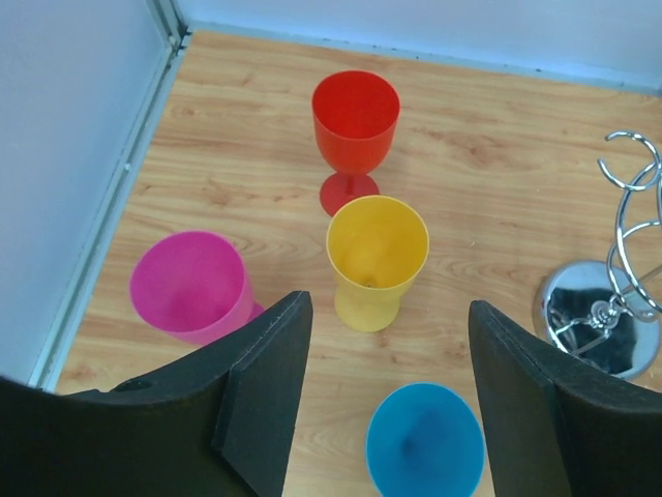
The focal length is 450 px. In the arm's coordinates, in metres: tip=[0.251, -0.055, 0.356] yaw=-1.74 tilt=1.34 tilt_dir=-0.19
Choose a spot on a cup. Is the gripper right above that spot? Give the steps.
Cup: pixel (378, 232)
Spot straight below the gripper: (359, 421)
Offset right in the picture ≈ 0.006 m
Offset up in the picture ≈ 0.151 m
Picture right, in the arm's axes = (cos(yaw), sin(yaw)) = (cos(-1.74), sin(-1.74)) = (-0.168, -0.986)
Picture up, in the arm's axes = (-sin(yaw), cos(yaw)) = (0.986, -0.168)
Move = offset right · picture right + offset up · picture up = 0.006 · (-0.168, -0.986) + 0.151 · (0.986, -0.168) = (0.148, -0.031) m
New position = tip + move = (0.251, -0.055) + (0.148, -0.031) = (0.399, -0.086) m
Length of the move = √(0.148² + (-0.031)²) = 0.151 m
Lined up (within 0.02 m)? 0.151 ≥ 0.02, so no
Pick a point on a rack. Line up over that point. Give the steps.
Rack: pixel (600, 313)
Spot straight below the gripper: (359, 421)
Offset right in the picture ≈ 0.264 m
Offset up in the picture ≈ 0.118 m
Picture right, in the arm's axes = (cos(yaw), sin(yaw)) = (cos(-1.74), sin(-1.74)) = (-0.168, -0.986)
Picture up, in the arm's axes = (-sin(yaw), cos(yaw)) = (0.986, -0.168)
Move = offset right · picture right + offset up · picture up = 0.264 · (-0.168, -0.986) + 0.118 · (0.986, -0.168) = (0.072, -0.280) m
New position = tip + move = (0.251, -0.055) + (0.072, -0.280) = (0.323, -0.335) m
Length of the move = √(0.072² + (-0.280)²) = 0.289 m
Lined up to begin with (within 0.02 m)? 0.289 ≥ 0.02, so no
